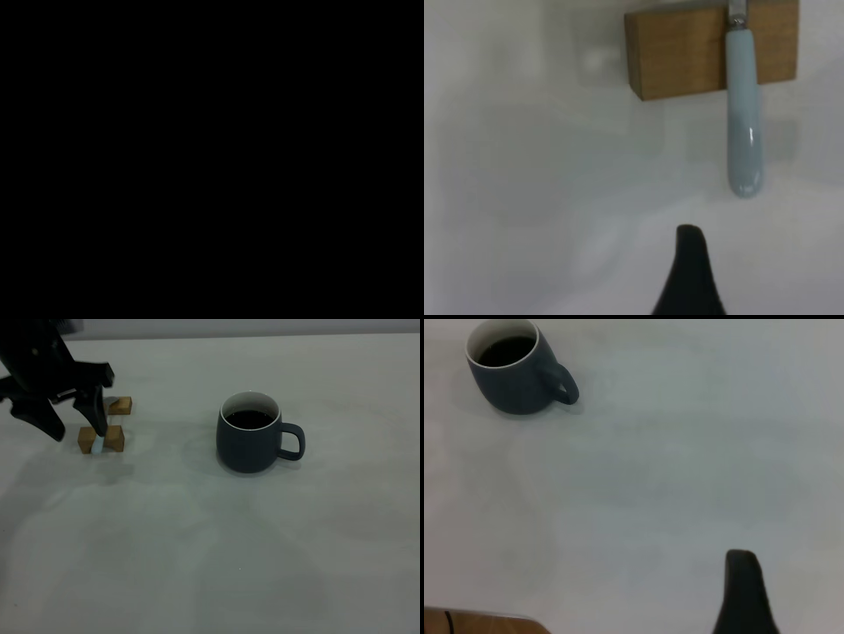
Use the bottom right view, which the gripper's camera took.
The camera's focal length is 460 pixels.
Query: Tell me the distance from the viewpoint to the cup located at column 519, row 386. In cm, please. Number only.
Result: 51.8
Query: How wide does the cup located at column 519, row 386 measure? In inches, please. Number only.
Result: 3.6
